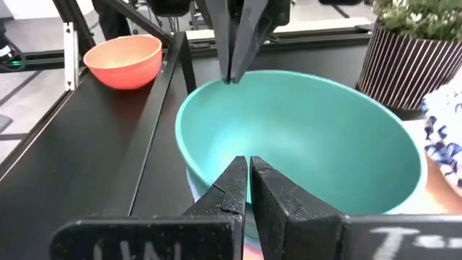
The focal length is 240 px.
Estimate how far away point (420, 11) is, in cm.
29.7
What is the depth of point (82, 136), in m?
0.383
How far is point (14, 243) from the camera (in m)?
0.259
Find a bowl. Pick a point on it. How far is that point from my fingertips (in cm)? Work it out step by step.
Where the fingertips would meet: at (251, 171), depth ≈ 10.9 cm
Bowl: at (287, 118), depth ≈ 20.3 cm
Forward = object depth − fingertip depth = 20.3 − 10.9 = 9.4 cm
Right of the fingertips ≈ 4.1 cm
Down from the fingertips ≈ -3.0 cm
Distance = √(forward² + right² + down²) = √(9.4² + 4.1² + (-3.0)²) = 10.7 cm
